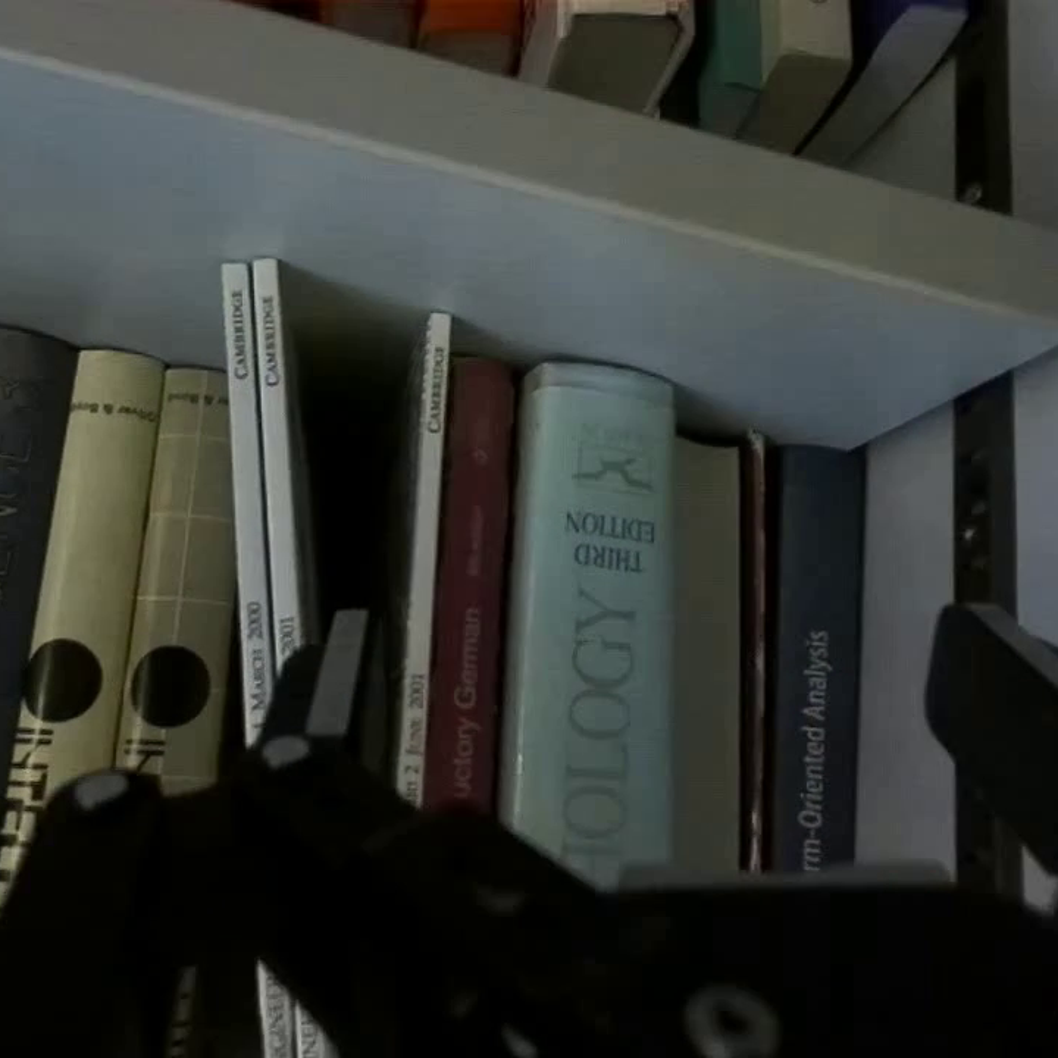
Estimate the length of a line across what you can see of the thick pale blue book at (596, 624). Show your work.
Real size: about 4.2 cm
Edges: (508, 624), (670, 625)
Size in pixels = sqrt((670 - 508)^2 + (625 - 624)^2) = 162 px
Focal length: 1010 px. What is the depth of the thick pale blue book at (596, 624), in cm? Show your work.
Distance = focal length * real size / size in pixels = 1010 * 4.2 / 162 = 26.2 cm
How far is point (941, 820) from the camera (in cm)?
25.1
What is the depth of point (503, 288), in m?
0.239
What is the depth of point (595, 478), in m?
0.261
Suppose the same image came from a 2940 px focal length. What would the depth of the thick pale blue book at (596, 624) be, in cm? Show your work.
Distance = focal length * real size / size in pixels = 2940 * 4.2 / 162 = 76.2 cm
